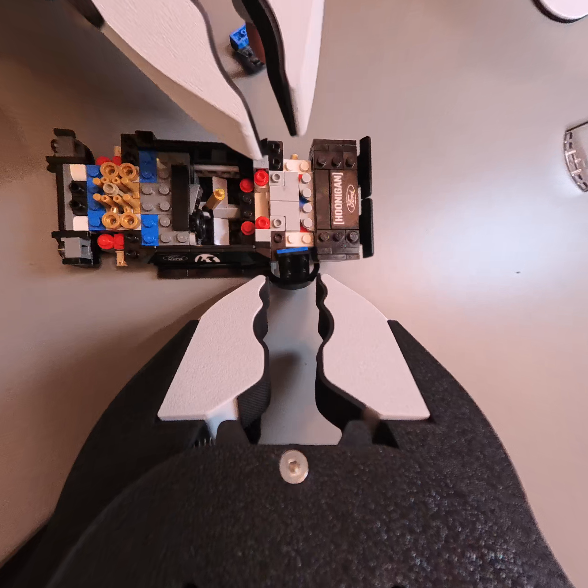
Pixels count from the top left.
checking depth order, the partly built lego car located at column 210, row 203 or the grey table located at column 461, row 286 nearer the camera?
The partly built lego car
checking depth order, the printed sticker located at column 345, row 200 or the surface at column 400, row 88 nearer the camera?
The printed sticker located at column 345, row 200
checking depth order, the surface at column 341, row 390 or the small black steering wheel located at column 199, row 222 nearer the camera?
The surface at column 341, row 390
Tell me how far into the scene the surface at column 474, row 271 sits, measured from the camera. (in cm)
17.4 cm
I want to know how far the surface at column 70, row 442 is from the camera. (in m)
0.140 m
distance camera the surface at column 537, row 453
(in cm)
18.1 cm
